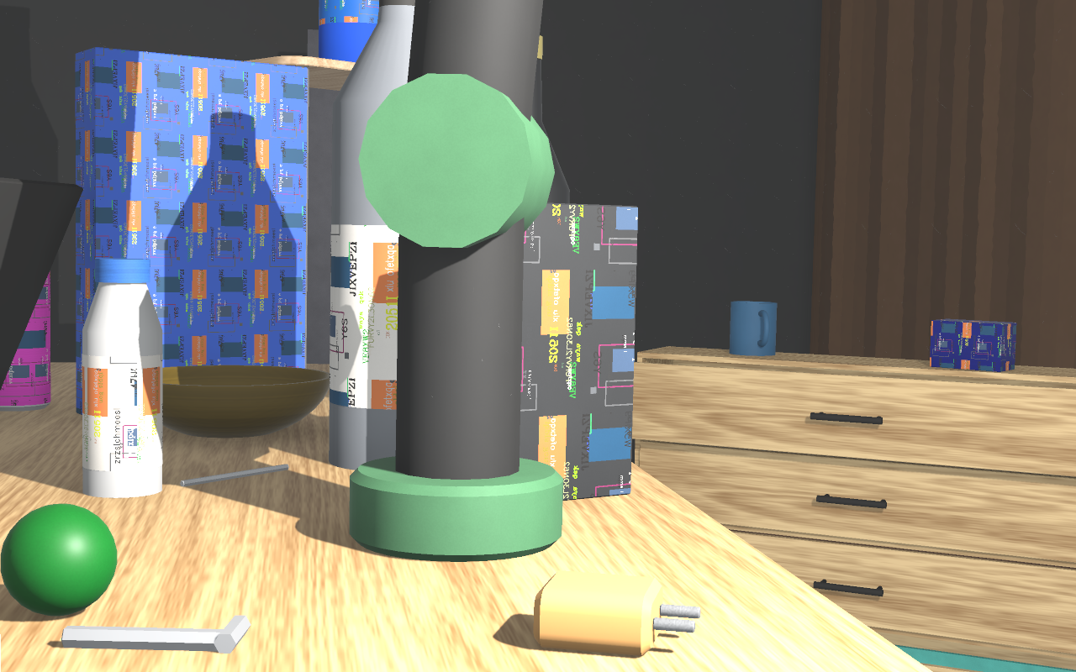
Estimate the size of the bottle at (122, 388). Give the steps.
Real size ≈ 13.3 cm
Edges: (122, 259), (122, 497)
Apparent size = 497 - 259 = 238 px
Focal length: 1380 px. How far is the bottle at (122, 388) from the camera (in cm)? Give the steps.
Distance = focal length × real size / apparent size = 1380 × 13.3 / 238 = 77.1 cm
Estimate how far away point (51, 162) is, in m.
3.798
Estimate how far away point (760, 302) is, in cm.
243.0
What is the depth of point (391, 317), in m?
0.860
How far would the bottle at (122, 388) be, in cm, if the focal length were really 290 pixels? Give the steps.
Distance = focal length × real size / apparent size = 290 × 13.3 / 238 = 16.2 cm
